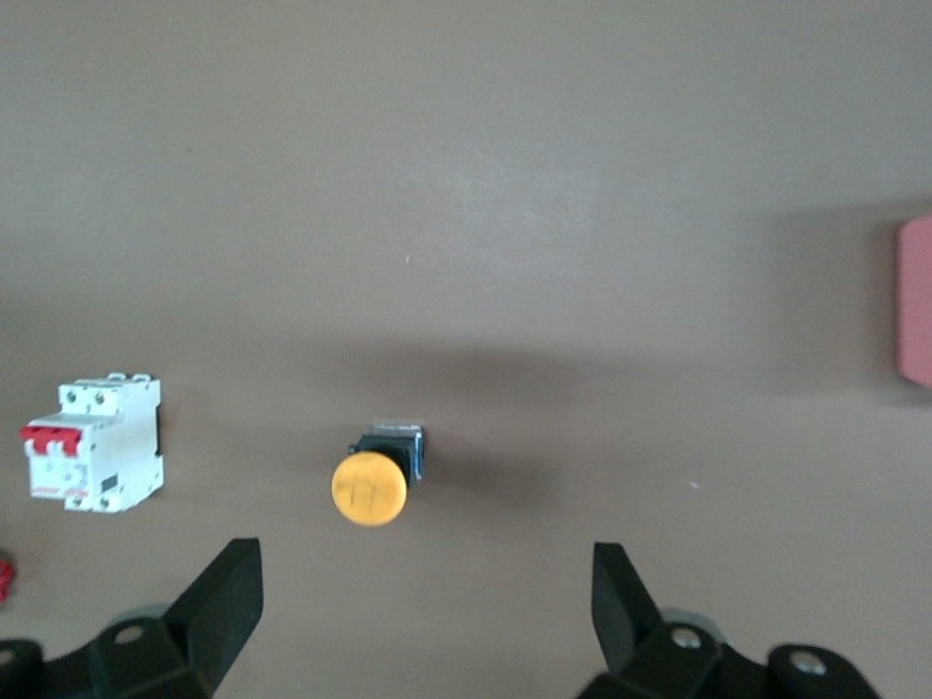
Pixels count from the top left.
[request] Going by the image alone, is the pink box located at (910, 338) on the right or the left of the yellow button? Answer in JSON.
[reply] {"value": "right"}
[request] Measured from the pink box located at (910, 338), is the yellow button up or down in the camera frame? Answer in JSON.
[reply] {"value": "down"}
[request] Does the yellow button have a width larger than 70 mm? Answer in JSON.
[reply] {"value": false}
